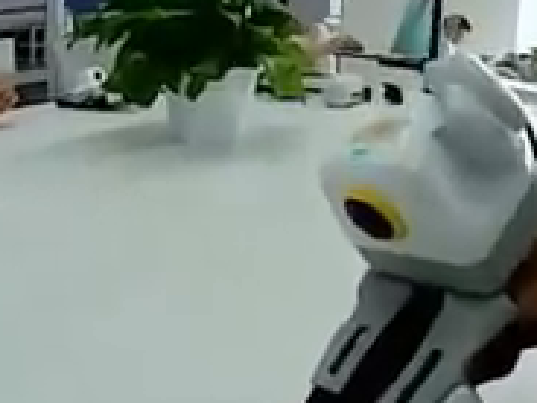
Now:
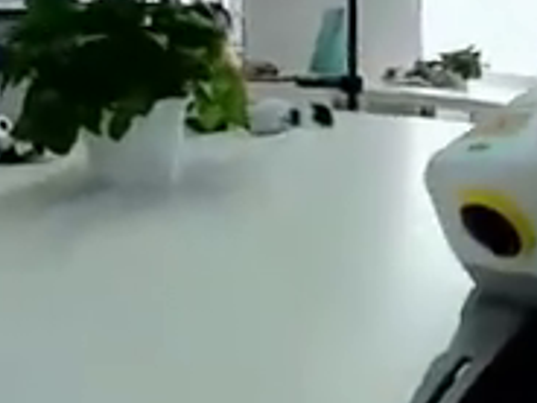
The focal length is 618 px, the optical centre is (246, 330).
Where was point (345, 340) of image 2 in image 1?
[335, 271]
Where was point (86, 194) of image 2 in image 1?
[158, 145]
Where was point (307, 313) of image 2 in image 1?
[313, 250]
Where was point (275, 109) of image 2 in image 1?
[349, 85]
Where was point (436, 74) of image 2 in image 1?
[525, 67]
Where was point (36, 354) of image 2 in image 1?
[100, 255]
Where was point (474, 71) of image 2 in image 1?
out of view
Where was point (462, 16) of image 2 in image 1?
out of view
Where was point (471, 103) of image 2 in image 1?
out of view
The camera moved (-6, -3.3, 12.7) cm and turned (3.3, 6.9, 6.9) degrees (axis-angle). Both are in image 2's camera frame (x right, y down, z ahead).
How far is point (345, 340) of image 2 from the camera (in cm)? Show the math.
Same point in image 1: (335, 271)
Lens distortion: small
Corrected for the turn = (335, 271) rotated by (-3.3, -6.9, -6.9) degrees = (254, 301)
Disparity in x = 254 - 345 = -91 px
Pixels from centre = 254 - 246 = 8 px
Depth = (focal length * move right - pixels from centre * move ahead) / disparity = (618 * (-6) - 8 * 12.7) / (-91) = (-3708 - 101.6) / (-91) = -3809.6 / (-91) = 41.9 cm
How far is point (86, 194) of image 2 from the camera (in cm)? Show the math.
Same point in image 1: (158, 145)
Lens distortion: too large to triangulate
Depth ≈ 83.4 cm
